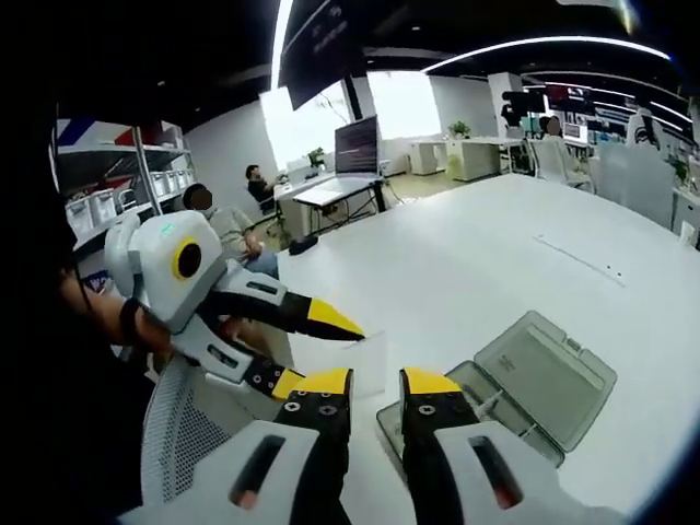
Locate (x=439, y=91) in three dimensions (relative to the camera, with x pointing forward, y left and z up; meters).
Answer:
(4.268, -1.751, 4.275)

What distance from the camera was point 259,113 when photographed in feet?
11.173

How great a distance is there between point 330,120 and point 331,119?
1.25 inches

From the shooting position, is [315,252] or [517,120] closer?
[315,252]

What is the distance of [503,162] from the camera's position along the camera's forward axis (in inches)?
151.60

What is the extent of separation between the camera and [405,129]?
4564 millimetres

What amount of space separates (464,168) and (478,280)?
415.2 cm

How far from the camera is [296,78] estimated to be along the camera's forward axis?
2.577 feet

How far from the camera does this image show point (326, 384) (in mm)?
84

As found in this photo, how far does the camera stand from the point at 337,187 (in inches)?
35.01

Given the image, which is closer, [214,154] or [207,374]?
[207,374]

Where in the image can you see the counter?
(461, 263)

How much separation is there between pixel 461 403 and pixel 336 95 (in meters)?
5.104

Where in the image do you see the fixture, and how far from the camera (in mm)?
(526,376), 191 mm

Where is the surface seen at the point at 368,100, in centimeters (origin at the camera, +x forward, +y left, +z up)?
(410.4, -1.8, 362.0)

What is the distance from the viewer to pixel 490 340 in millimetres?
283

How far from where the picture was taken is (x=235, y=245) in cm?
129.2

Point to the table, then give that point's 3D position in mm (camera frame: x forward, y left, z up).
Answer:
[492, 263], at (429, -258, 7)

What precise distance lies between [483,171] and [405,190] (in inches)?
67.26

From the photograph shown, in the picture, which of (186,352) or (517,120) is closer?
(186,352)
